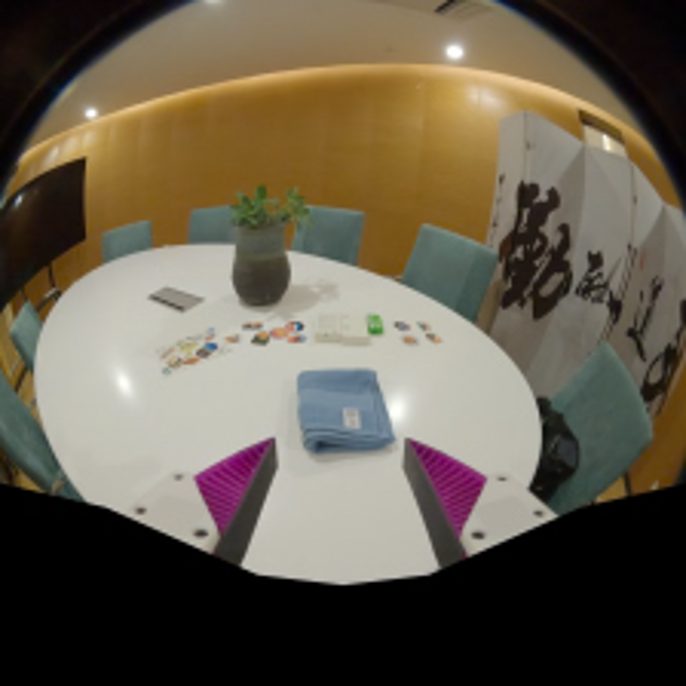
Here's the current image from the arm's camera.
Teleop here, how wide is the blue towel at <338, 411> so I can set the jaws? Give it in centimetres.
16.7 centimetres

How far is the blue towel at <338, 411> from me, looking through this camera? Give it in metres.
0.492 metres

